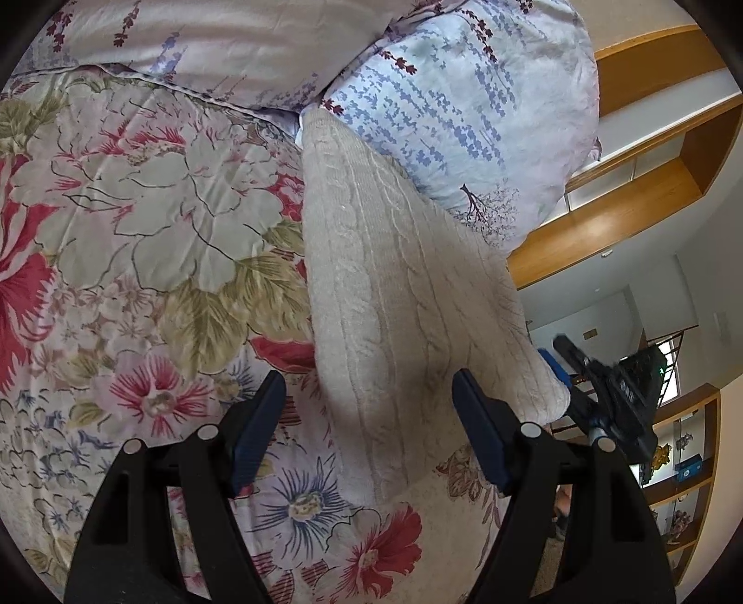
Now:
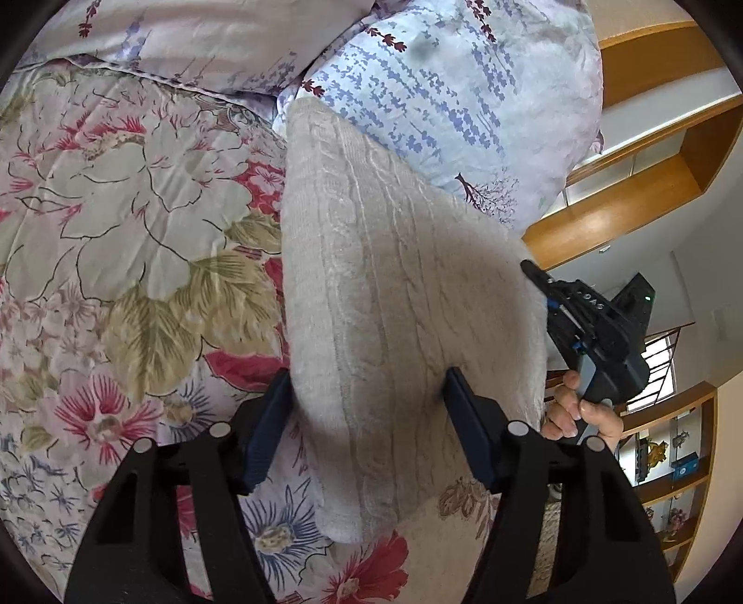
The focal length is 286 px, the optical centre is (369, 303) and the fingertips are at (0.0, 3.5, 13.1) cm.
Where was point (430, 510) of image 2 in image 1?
[440, 489]
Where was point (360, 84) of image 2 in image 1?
[376, 104]
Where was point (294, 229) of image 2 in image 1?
[310, 233]
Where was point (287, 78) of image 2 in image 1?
[309, 96]
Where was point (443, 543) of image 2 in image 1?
[452, 523]
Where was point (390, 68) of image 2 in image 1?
[402, 90]
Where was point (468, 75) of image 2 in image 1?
[471, 95]
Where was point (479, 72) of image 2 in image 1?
[482, 91]
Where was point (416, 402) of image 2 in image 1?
[418, 372]
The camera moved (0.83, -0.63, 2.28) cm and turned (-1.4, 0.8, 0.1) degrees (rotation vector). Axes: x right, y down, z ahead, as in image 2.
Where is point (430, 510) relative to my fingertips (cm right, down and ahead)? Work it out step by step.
Match in image 1: (440, 489)
Lens distortion: too large to triangulate
Depth by eye ≈ 14.5 cm
Right of the camera ≈ 3.9 cm
Down from the camera ≈ 13.2 cm
Offset = (right, down, depth) - fingertips = (3.9, 13.2, 14.5) - (0.0, 3.5, 13.1) = (3.9, 9.7, 1.4) cm
Between the fingers? no
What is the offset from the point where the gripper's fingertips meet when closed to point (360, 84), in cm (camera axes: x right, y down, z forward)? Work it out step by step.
Match in image 1: (376, 104)
Lens distortion: too large to triangulate
Depth by eye ≈ 15.6 cm
Right of the camera ≈ -0.6 cm
Down from the camera ≈ -15.3 cm
Offset = (right, down, depth) - fingertips = (-0.6, -15.3, 15.6) - (0.0, 3.5, 13.1) = (-0.6, -18.8, 2.5) cm
Between the fingers? no
